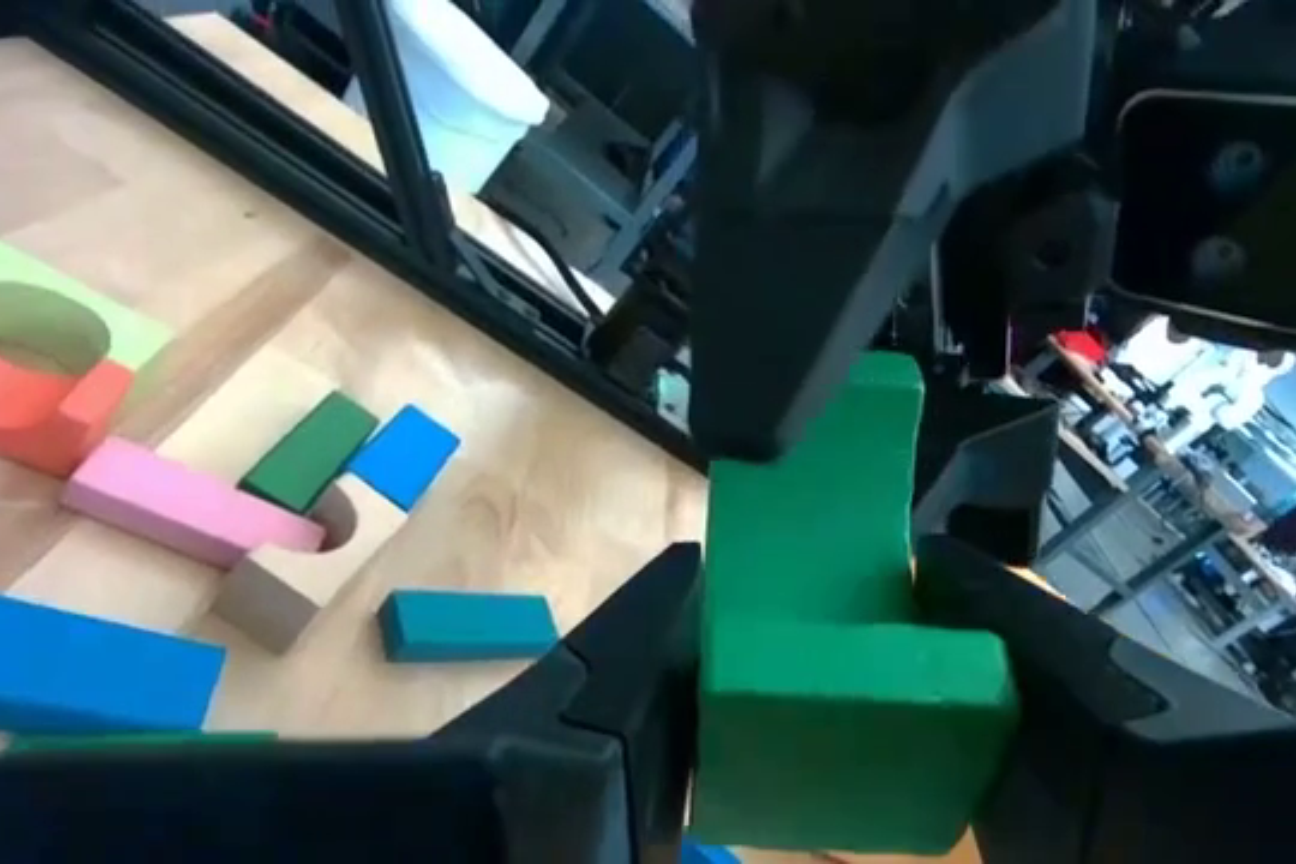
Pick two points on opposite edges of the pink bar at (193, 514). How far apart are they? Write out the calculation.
Physical size ≈ 2.7 cm
Opposite edges: (179, 549), (209, 476)
Apparent size = sqrt((209 - 179)^2 + (549 - 476)^2) = 79 px
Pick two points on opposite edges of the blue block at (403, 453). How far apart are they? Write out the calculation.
Physical size ≈ 2.9 cm
Opposite edges: (376, 434), (434, 476)
Apparent size = sqrt((434 - 376)^2 + (476 - 434)^2) = 72 px
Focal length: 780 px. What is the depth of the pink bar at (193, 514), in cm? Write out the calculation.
Distance from the camera = focal length * physical size / apparent size = 780 * 2.7 / 79 = 26.7 cm
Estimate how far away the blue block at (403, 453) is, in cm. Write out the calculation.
Distance from the camera = focal length * physical size / apparent size = 780 * 2.9 / 72 = 31.4 cm
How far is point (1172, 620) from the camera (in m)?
3.990
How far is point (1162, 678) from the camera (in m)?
0.066
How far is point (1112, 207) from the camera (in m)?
0.154
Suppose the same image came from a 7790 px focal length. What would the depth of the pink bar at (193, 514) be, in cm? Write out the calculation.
Distance from the camera = focal length * physical size / apparent size = 7790 * 2.7 / 79 = 266.2 cm
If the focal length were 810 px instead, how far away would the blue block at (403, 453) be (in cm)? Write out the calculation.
Distance from the camera = focal length * physical size / apparent size = 810 * 2.9 / 72 = 32.6 cm
